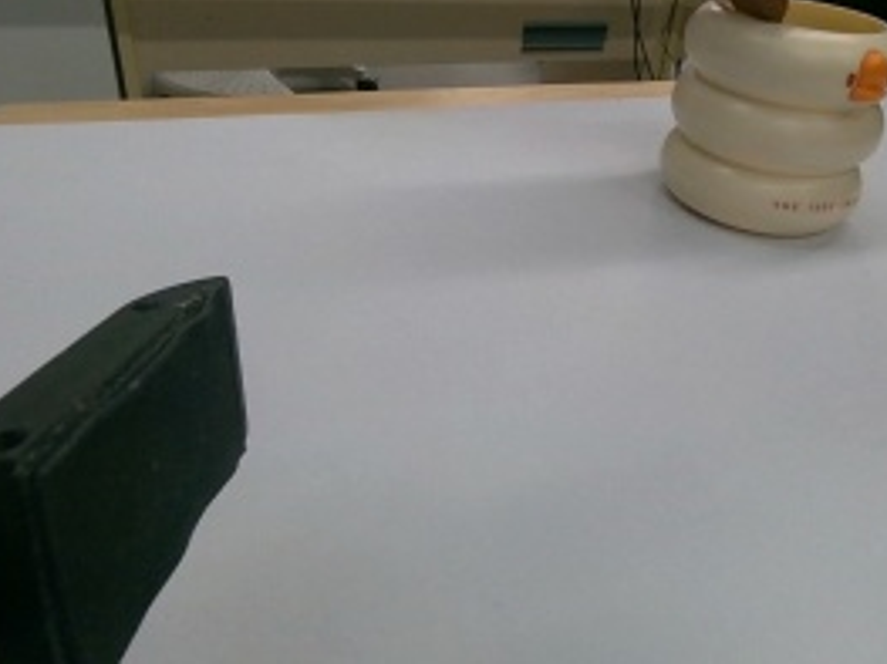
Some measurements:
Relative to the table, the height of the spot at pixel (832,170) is 3.9 centimeters.
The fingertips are 9.6 centimeters off the table.
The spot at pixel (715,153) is 3.5 centimeters above the table.
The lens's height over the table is 15.7 centimeters.
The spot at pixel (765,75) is 7.8 centimeters above the table.
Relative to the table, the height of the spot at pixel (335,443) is 0.0 centimeters.
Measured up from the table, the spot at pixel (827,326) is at 0.0 centimeters.
